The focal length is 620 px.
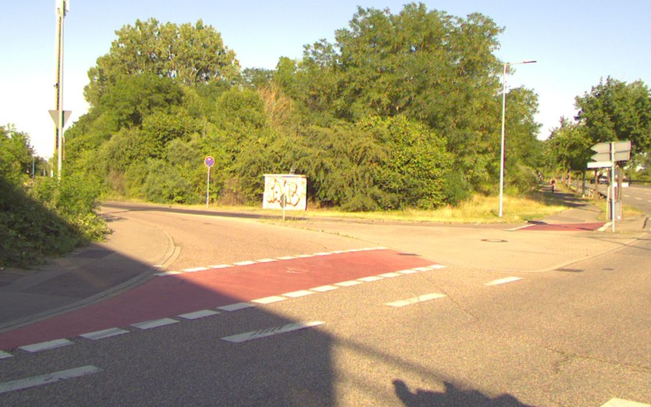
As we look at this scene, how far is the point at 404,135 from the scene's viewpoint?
1487 inches

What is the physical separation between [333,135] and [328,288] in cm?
2801

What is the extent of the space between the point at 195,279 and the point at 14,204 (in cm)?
614

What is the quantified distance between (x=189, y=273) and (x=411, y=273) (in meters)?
4.01

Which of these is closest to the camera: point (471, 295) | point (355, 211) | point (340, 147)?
point (471, 295)

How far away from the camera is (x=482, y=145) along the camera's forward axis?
44.9m

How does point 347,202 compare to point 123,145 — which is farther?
point 123,145

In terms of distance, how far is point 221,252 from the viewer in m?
13.5

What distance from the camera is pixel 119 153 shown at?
45074 millimetres

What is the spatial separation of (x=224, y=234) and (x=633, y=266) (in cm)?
990

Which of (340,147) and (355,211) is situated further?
(340,147)

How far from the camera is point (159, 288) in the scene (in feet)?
29.7

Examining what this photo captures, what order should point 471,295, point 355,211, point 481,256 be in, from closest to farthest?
point 471,295, point 481,256, point 355,211

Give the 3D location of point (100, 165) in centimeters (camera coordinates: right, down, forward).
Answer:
(-1697, -279, 4497)

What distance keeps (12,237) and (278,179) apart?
89.9 feet

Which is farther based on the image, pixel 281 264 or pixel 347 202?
pixel 347 202

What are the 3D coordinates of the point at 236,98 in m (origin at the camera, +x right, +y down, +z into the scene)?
(-6.60, -7.41, 45.23)

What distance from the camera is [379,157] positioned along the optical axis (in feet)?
123

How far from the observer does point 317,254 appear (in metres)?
14.0

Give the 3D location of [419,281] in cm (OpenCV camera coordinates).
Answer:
(150, 123, 1066)

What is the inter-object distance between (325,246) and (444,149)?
25293mm

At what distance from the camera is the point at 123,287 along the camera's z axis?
9.08m

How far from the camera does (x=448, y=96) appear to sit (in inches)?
1700
